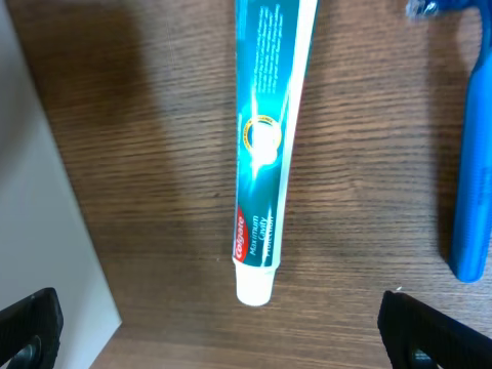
If this photo were flipped vertically, would the blue razor at (x=490, y=91) appear on the right or left side of the gripper?
A) left
B) right

B)

If rows were numbered upward starting from the bottom edge, which of the toothpaste tube at (x=274, y=21) or the blue razor at (x=490, y=91) would be in a lower-numbered row?
A) the blue razor
B) the toothpaste tube

A)

Suppose the gripper picks items starting from the bottom of the frame and working up. Which of the blue razor at (x=490, y=91) or the toothpaste tube at (x=274, y=21) does it pick second?
A) the toothpaste tube
B) the blue razor

A)

Would a block dropped immediately to the image-right of the blue razor at (x=490, y=91) crowd the space between the blue razor at (x=490, y=91) and the toothpaste tube at (x=274, y=21)?
A) no
B) yes

A)

